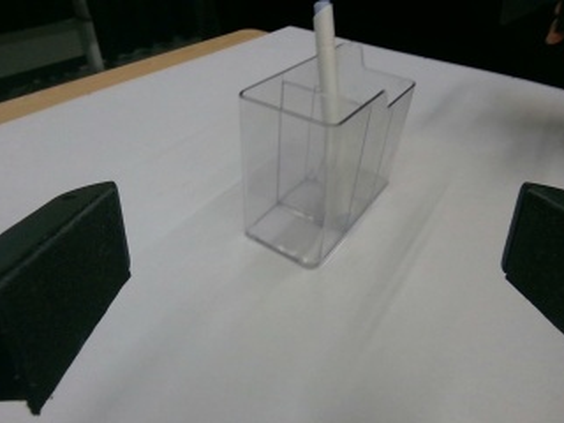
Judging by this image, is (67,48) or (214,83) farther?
(67,48)

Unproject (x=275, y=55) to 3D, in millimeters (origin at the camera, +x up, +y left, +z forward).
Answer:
(232, 9, 567)

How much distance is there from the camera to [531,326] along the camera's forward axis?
21.8 centimetres

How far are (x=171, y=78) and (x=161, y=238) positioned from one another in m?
0.296

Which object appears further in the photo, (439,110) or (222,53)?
(222,53)

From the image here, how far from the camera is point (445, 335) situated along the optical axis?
21.3cm

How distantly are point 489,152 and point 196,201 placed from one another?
283mm

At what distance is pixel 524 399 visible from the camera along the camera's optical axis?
0.185 metres

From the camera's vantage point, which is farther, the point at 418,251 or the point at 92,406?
the point at 418,251

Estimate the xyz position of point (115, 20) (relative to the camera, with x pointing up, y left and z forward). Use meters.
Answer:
(1.101, 0.959, 2.202)

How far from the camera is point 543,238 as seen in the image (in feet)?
0.258

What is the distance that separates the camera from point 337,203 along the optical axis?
23.5cm

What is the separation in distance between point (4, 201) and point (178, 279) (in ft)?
0.550

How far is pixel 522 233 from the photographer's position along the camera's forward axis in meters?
0.084

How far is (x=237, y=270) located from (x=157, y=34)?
261.4 cm

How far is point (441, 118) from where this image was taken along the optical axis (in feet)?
1.396

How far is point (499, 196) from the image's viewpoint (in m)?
0.316

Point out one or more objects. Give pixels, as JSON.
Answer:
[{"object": "clear plastic holder", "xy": [323, 166]}]
